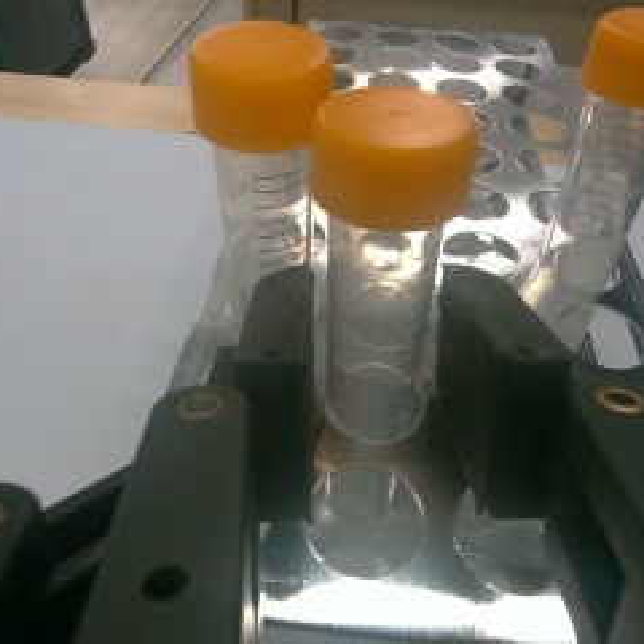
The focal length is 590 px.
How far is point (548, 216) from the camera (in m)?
0.154
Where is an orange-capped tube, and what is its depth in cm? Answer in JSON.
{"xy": [395, 132], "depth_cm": 6.3}
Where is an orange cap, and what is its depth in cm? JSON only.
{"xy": [258, 60], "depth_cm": 8.1}
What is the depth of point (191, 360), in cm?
10.1
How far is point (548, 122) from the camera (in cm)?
19.2
